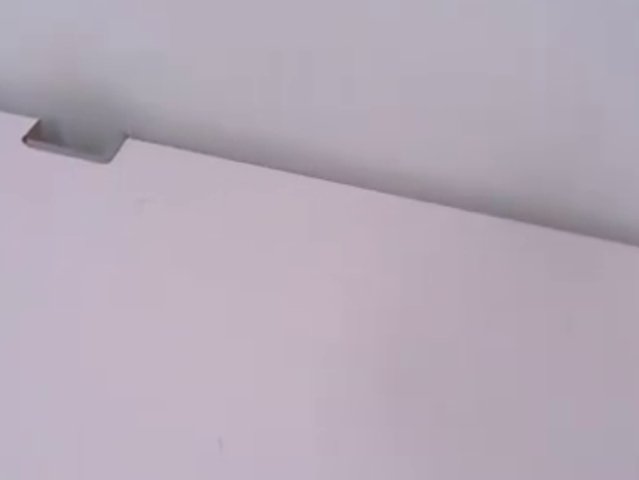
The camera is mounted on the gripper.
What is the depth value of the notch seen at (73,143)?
52.2 centimeters
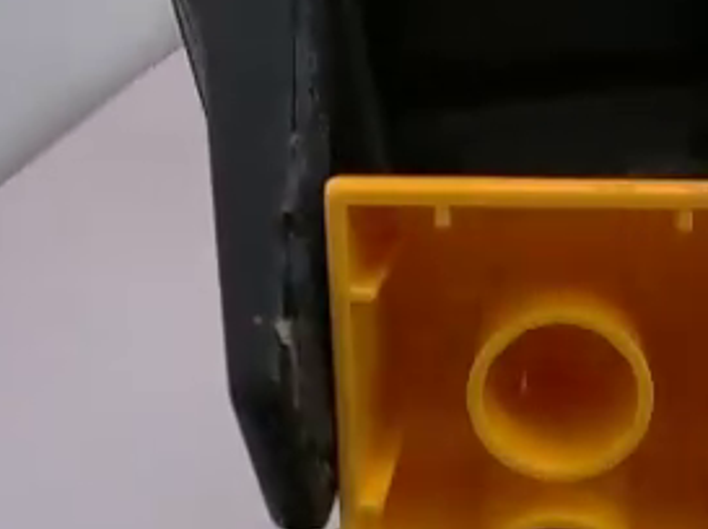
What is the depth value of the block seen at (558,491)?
7.8 centimeters
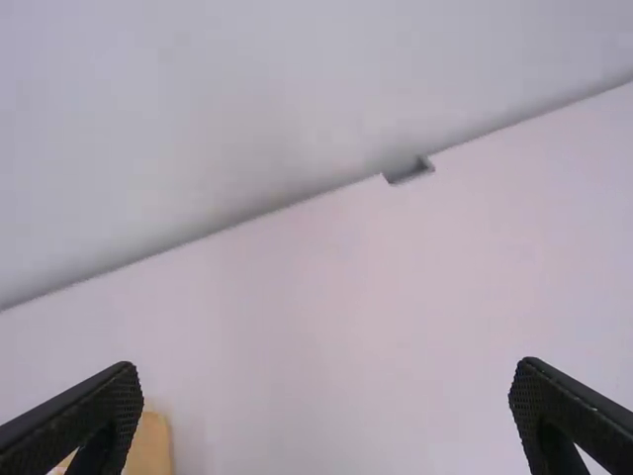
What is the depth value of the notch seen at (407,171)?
53.9 centimeters
